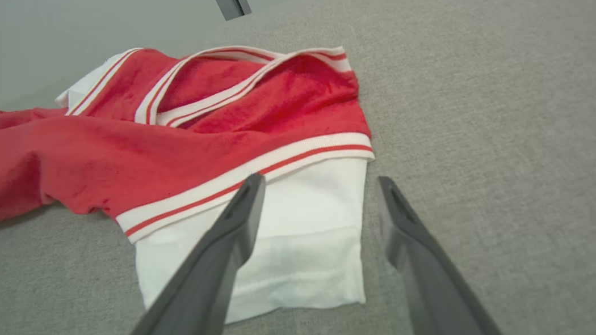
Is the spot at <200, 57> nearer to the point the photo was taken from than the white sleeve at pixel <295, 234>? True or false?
false
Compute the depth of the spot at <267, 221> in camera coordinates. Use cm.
about 14.9 cm
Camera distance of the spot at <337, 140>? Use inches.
about 6.3 in
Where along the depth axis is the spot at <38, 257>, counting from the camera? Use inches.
about 7.7 in
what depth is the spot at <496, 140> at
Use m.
about 0.147 m
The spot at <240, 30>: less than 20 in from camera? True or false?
true
